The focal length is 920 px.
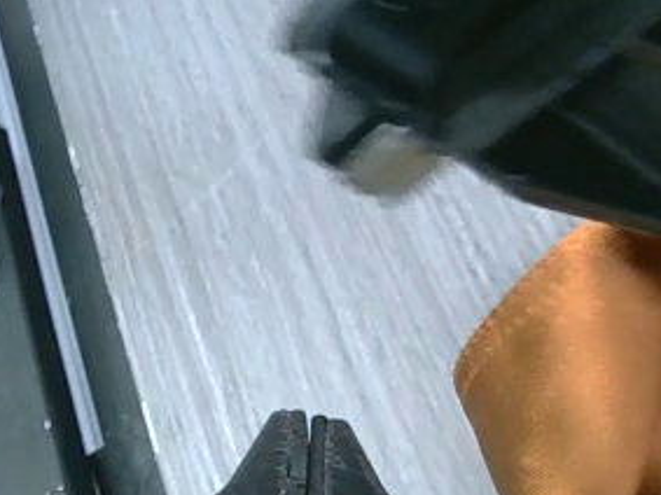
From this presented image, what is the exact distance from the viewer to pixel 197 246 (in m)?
0.28

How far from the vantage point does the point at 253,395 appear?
0.829 ft

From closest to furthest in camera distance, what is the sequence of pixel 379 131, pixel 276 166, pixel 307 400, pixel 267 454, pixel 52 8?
pixel 379 131 → pixel 267 454 → pixel 307 400 → pixel 276 166 → pixel 52 8

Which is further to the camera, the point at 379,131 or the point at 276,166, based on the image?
the point at 276,166

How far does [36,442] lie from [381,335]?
141 millimetres

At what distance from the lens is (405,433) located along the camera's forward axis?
221mm

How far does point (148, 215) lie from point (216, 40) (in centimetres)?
5.8

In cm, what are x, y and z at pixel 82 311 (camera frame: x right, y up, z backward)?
(-8.4, -2.2, -31.0)

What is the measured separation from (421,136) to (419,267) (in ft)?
0.50

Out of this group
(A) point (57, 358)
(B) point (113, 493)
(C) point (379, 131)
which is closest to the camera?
(C) point (379, 131)

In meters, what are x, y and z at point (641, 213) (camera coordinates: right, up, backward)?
(0.040, 0.004, -0.118)

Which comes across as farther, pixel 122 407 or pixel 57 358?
pixel 57 358

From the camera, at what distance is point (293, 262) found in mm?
253

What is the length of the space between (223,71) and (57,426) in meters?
0.13

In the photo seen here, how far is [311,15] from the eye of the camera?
0.243 feet

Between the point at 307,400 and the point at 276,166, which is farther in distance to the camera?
the point at 276,166

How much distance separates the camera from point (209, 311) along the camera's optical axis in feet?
0.88

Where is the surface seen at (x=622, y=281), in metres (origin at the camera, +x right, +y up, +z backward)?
(0.055, -0.007, -0.173)

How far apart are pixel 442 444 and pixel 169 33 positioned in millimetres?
166

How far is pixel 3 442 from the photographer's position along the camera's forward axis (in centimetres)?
31.3

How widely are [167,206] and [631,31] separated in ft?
0.73

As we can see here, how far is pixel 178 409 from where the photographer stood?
269 millimetres

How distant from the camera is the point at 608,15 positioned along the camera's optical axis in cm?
8.1
